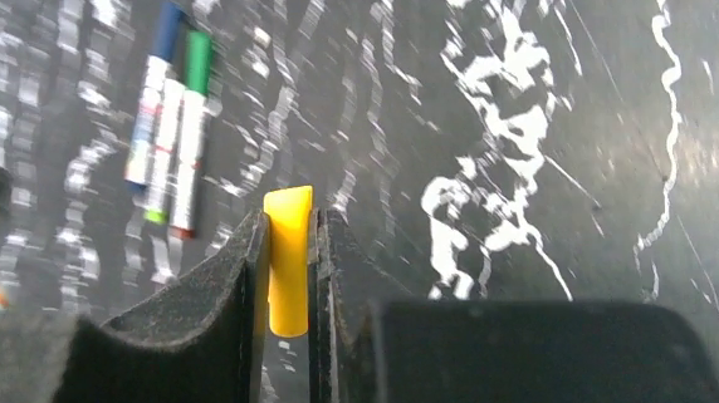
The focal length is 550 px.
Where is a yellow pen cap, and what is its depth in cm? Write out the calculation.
Position in the image: (287, 261)
Edge pixels: (287, 188), (287, 337)
Size in pixels = 337 - 188 = 149 px
Physical size ≈ 4.1 cm
Depth = focal length × physical size / size in pixels = 550 × 4.1 / 149 = 15.1 cm
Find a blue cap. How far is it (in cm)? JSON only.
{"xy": [165, 30], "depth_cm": 39.9}
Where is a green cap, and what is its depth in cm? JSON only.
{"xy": [197, 60], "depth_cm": 37.6}
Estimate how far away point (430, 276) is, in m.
0.273
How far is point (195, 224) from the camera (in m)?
0.369
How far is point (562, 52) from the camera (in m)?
0.251
